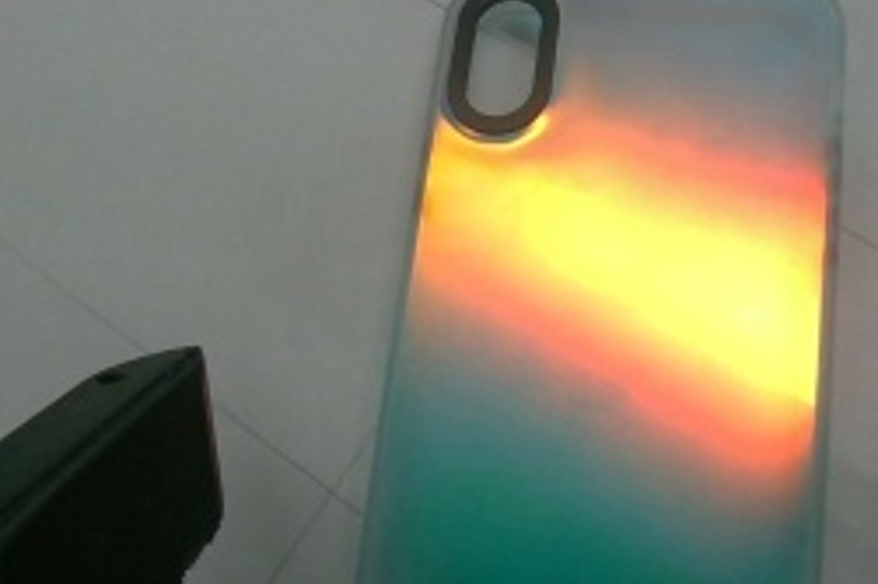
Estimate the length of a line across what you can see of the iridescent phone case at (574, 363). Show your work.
Actual size ≈ 7.8 cm
Edges: (394, 353), (824, 377)
Apparent size = sqrt((824 - 394)^2 + (377 - 353)^2) = 431 px
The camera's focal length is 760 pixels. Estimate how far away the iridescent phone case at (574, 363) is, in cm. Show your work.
Distance from the camera = focal length * actual size / apparent size = 760 * 7.8 / 431 = 13.8 cm
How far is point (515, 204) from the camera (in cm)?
14.6
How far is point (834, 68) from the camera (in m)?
0.145
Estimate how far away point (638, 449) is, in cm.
13.5
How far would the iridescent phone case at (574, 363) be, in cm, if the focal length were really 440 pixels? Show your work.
Distance from the camera = focal length * actual size / apparent size = 440 * 7.8 / 431 = 8.0 cm
